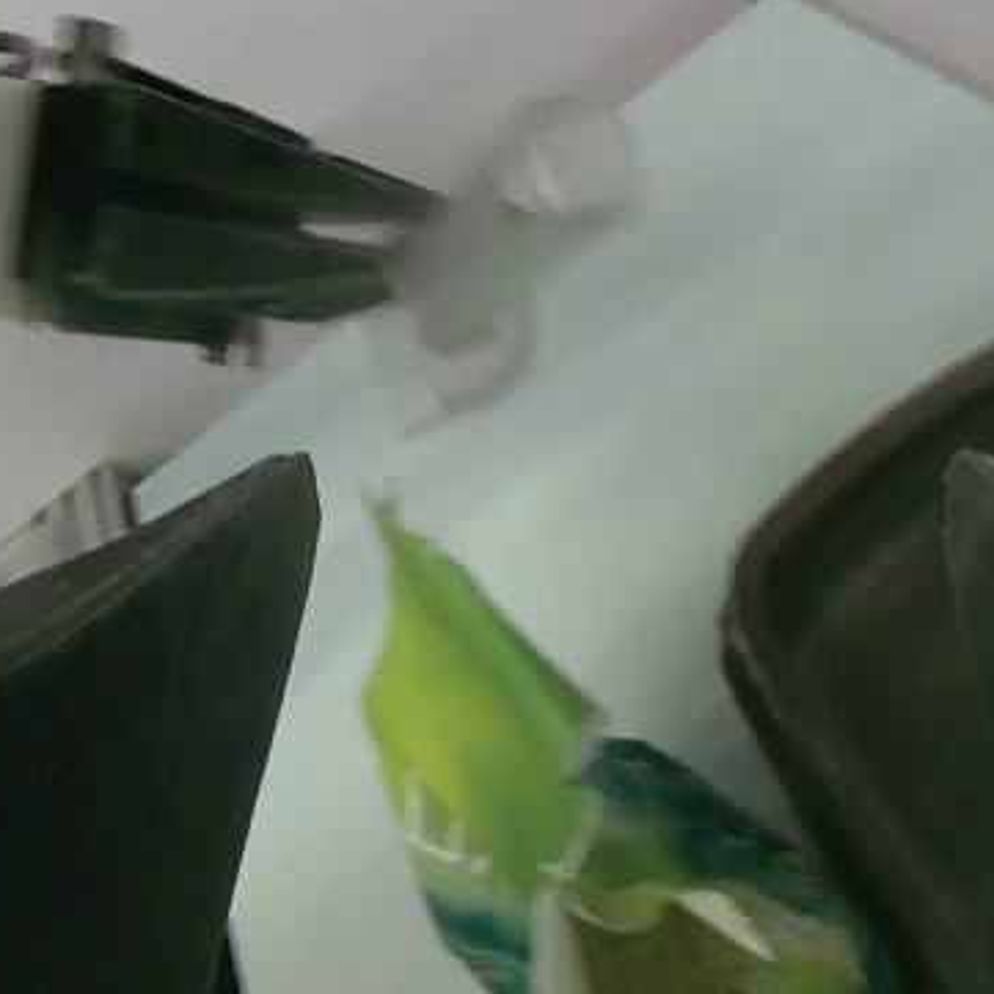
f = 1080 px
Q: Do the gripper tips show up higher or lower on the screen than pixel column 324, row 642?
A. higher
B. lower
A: A
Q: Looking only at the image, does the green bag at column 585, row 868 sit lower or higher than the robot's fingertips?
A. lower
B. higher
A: A
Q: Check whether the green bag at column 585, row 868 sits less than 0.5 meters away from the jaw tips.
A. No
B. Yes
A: B
